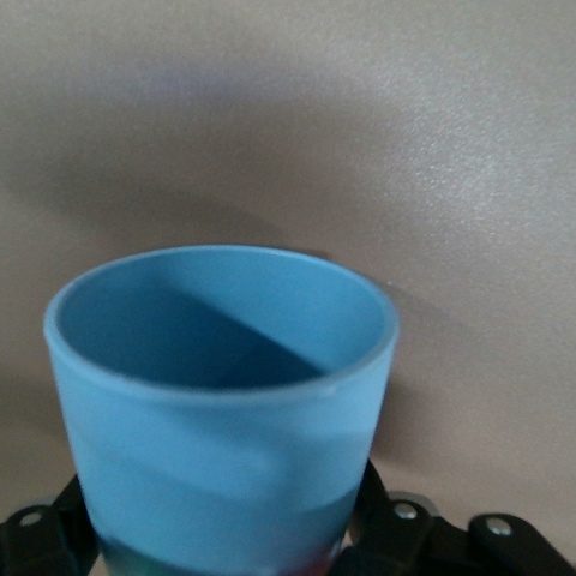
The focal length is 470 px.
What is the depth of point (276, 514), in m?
0.09
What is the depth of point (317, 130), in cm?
12.0
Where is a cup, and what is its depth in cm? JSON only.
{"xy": [225, 397], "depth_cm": 7.7}
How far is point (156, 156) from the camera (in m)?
0.13
